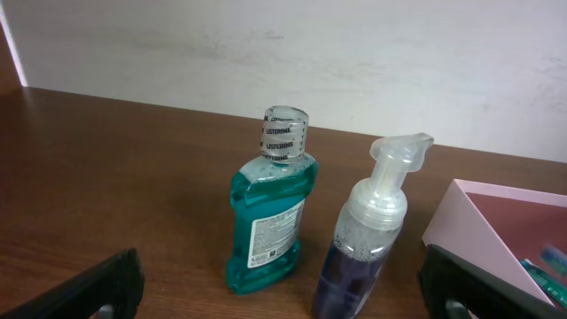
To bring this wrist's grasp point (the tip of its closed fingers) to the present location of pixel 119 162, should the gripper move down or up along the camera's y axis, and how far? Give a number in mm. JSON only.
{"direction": "up", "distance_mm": 30}

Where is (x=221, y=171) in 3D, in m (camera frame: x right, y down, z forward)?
(-0.096, 0.017, 0.436)

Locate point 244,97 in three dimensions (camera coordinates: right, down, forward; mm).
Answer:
(-83, -132, 602)

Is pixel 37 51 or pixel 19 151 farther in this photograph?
pixel 37 51

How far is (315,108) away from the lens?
607 mm

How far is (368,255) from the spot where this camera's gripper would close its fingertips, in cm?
12.8

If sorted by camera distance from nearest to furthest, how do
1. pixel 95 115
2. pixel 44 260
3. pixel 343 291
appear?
pixel 343 291 → pixel 44 260 → pixel 95 115

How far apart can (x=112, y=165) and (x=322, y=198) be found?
306mm

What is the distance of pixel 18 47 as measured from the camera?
0.574m

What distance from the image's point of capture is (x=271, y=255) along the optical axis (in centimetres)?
25.0

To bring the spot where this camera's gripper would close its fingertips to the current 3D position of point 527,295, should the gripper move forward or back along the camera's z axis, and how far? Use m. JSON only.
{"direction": "back", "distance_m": 0.032}

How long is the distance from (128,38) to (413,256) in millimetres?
615

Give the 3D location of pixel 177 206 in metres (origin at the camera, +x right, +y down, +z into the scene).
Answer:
(-0.133, 0.057, 0.357)

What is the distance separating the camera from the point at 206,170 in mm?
431

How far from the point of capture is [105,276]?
0.076 m

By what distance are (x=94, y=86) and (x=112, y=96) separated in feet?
0.133

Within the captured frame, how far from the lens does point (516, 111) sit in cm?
58.9

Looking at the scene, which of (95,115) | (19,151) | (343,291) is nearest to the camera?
(343,291)

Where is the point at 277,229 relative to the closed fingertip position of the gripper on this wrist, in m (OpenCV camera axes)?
(-0.004, 0.023, 0.137)

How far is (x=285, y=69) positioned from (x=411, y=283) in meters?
0.430

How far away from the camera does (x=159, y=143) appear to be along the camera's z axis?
1.571 ft

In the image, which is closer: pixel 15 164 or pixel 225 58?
pixel 15 164

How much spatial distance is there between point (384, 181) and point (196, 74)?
1.630 feet

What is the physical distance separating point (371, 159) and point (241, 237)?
0.366 metres

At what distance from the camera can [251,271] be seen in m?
0.248

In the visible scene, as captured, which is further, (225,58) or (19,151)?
(225,58)

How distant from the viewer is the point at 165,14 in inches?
20.90
